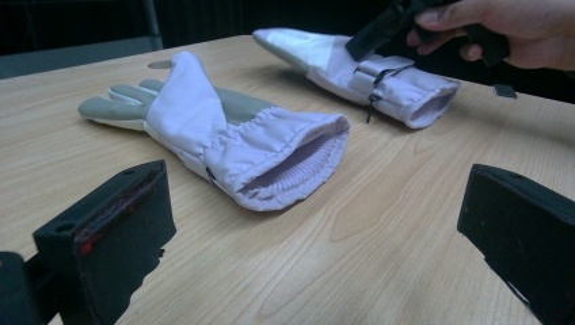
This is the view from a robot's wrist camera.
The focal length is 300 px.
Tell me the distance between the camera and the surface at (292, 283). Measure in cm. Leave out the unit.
14.6
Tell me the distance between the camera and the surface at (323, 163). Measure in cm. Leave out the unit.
21.8
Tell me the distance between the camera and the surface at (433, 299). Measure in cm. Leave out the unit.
14.0
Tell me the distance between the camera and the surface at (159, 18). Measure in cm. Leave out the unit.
159.3
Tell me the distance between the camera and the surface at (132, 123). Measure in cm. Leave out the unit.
25.5
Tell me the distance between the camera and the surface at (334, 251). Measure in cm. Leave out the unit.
16.4
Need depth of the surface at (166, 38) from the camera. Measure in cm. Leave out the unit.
166.5
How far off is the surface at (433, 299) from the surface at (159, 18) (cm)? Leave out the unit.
185.3
